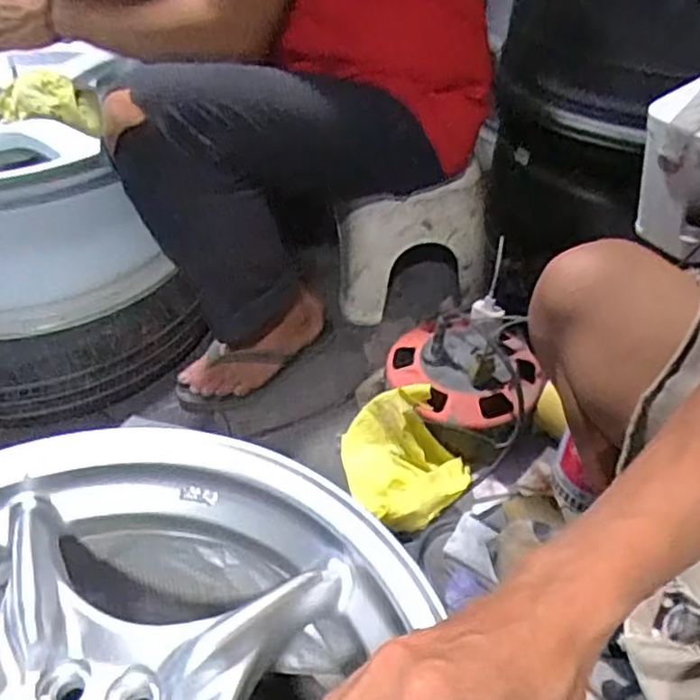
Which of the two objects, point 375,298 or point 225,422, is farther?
point 375,298

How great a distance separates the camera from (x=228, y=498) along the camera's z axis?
450 millimetres

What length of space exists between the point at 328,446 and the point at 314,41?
1.676ft

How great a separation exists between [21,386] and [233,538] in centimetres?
49.9

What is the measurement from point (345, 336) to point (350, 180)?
271mm

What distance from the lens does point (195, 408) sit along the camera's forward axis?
0.916 metres

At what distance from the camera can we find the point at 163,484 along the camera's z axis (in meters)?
0.455

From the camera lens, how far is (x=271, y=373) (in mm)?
950

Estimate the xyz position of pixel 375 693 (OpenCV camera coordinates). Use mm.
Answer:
(11, 147, 288)

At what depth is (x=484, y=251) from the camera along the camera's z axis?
1.038 metres

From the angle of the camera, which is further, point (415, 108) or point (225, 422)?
point (225, 422)

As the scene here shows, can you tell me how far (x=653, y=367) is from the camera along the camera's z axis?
1.548ft

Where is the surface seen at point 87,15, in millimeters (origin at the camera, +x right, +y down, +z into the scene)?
(-297, -378, 758)

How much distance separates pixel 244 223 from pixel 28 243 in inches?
9.66

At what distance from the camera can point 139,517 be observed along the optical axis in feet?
1.516

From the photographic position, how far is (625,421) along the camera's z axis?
473 mm

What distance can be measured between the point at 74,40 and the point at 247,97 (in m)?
0.261

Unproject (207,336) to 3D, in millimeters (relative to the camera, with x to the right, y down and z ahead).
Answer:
(-204, -19, 958)

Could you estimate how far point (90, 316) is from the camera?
2.725 ft

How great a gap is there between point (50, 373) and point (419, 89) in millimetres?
565

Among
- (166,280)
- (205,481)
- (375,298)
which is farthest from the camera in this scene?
(375,298)

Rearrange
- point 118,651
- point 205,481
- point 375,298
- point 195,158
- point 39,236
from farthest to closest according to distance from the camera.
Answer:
point 375,298, point 39,236, point 195,158, point 205,481, point 118,651

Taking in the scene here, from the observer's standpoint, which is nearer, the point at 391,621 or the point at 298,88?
the point at 391,621
